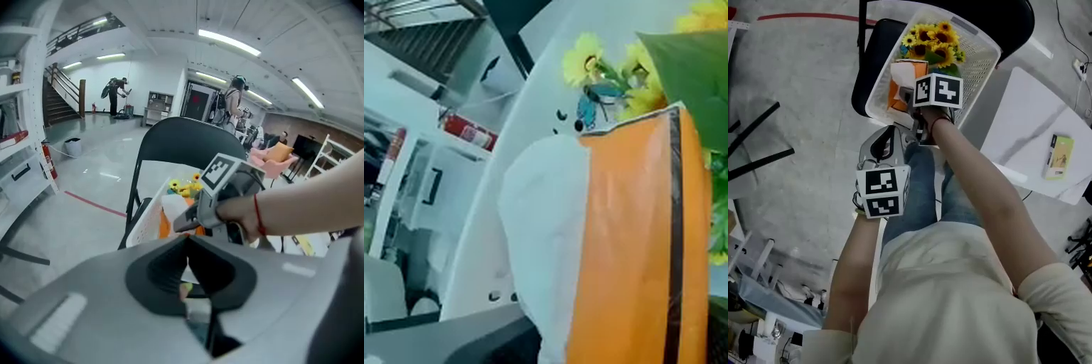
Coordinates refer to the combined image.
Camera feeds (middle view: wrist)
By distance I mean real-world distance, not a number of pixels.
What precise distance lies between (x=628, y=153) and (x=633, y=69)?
9.5 centimetres

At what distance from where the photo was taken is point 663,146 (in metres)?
0.075

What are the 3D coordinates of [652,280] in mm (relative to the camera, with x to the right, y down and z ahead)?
(30, 30, 62)

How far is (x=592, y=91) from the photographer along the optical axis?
14.4 cm

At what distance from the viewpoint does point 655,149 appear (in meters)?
0.076

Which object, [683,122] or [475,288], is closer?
[683,122]

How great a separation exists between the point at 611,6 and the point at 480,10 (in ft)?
14.243

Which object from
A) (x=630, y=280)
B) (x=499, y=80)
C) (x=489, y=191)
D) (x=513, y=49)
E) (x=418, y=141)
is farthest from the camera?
(x=499, y=80)

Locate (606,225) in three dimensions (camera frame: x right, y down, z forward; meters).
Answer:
(0.019, 0.014, 0.073)

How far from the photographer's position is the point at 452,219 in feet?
4.027

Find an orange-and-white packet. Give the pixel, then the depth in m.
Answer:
(617, 288), 0.065 m

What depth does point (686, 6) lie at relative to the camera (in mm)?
131

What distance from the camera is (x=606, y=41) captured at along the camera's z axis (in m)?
0.159

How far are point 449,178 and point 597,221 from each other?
1227 millimetres

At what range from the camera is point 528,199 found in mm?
98

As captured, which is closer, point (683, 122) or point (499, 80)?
point (683, 122)

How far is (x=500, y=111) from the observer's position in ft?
6.495

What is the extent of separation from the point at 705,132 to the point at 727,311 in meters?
0.080
